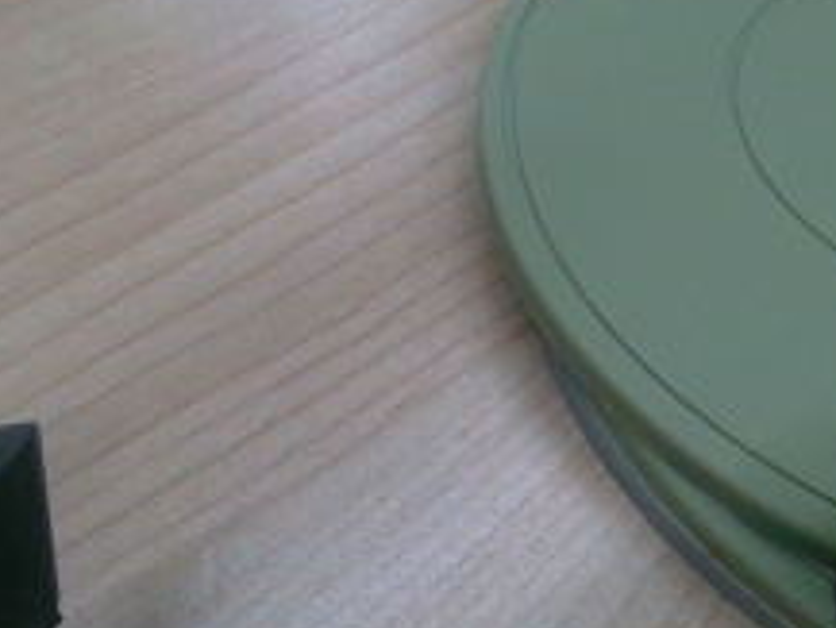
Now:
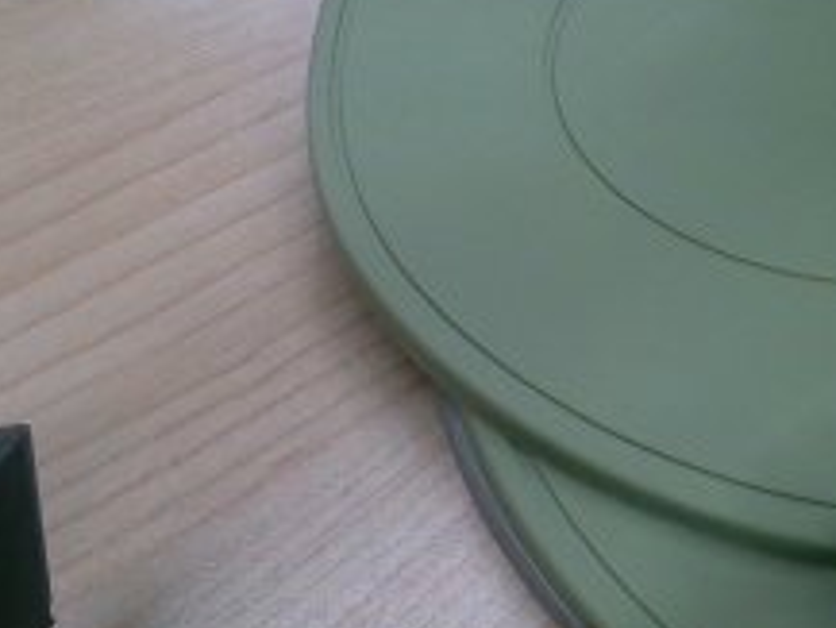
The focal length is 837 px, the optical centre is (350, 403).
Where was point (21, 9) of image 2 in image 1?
out of view
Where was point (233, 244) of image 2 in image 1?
[328, 202]
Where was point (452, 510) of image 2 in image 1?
[568, 446]
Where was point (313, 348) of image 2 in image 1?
[418, 299]
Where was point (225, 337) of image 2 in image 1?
[330, 290]
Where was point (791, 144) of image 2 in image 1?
out of view
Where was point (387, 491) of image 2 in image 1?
[502, 431]
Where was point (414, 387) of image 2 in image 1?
[518, 333]
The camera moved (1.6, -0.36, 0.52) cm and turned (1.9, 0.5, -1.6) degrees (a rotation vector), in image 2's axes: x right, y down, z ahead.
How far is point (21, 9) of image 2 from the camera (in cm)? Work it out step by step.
In image 1: out of view, so can't triangulate
Depth ≈ 18.0 cm
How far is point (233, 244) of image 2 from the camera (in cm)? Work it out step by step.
In image 1: (328, 202)
Lens distortion: small
Corrected for the turn = (328, 202) rotated by (-1.9, -0.5, 1.6) degrees = (326, 230)
Parallax in x = 326 - 233 = 93 px
Pixels from centre = 326 - 350 = -24 px
Depth = (focal length · move right - pixels from centre · move ahead) / parallax = (837 · 1.6 - (-24) · 0.52) / 93 = (1339.2 - (-12.48)) / 93 = 1351.68 / 93 = 14.5 cm
